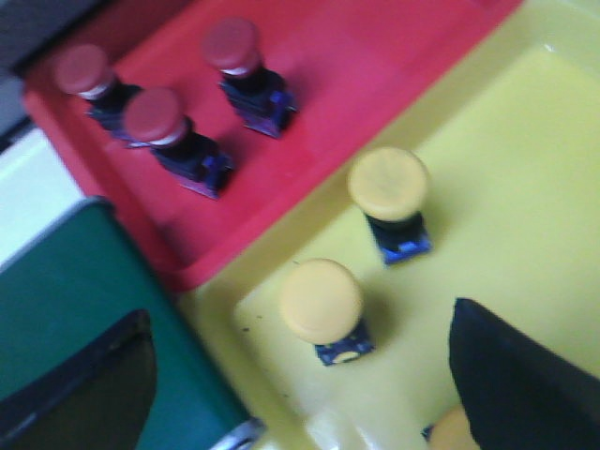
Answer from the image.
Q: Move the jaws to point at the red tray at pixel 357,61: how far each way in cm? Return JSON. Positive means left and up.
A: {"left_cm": -4.1, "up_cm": 5.6}
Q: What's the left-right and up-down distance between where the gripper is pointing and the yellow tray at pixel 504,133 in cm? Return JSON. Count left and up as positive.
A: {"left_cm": -12.8, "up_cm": 1.5}
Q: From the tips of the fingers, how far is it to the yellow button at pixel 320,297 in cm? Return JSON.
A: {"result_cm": 8.8}
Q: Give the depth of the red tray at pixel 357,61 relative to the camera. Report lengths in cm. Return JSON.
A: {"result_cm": 34.9}
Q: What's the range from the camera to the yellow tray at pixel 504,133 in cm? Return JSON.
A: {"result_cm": 29.7}
